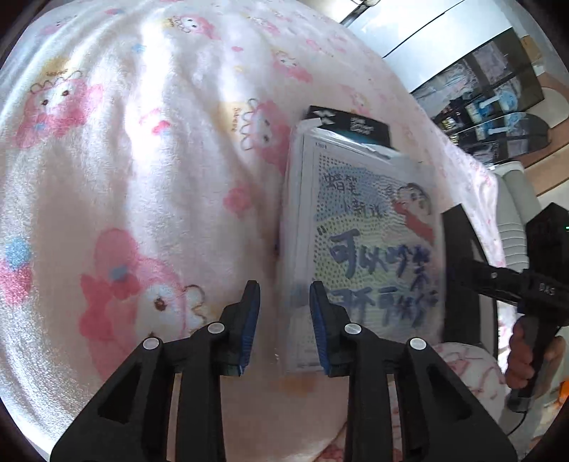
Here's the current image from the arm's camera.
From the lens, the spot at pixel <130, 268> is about 80 mm away.
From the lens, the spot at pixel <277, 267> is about 126 mm away.
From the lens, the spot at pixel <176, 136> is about 106 mm away.
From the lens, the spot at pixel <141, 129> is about 93 mm away.
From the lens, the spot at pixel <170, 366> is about 59 mm away.
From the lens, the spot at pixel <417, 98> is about 1431 mm away.
